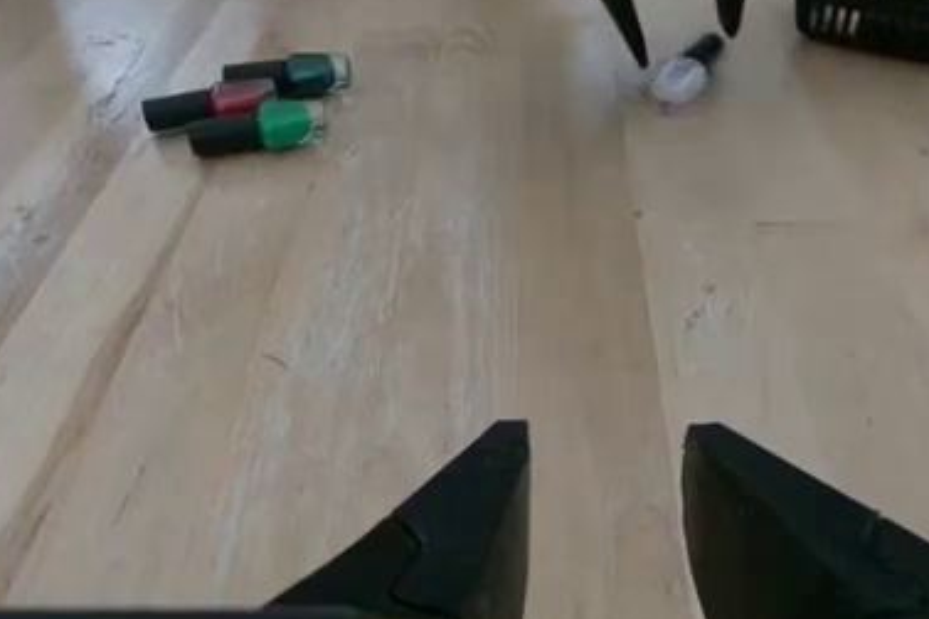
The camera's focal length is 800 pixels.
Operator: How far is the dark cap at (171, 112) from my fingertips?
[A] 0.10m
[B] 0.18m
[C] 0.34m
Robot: [C] 0.34m
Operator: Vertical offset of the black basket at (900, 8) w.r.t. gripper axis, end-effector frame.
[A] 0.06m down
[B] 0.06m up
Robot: [B] 0.06m up
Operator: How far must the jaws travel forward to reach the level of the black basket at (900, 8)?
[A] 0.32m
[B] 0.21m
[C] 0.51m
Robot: [A] 0.32m
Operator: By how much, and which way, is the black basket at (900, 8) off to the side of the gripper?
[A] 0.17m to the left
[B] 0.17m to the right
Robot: [B] 0.17m to the right
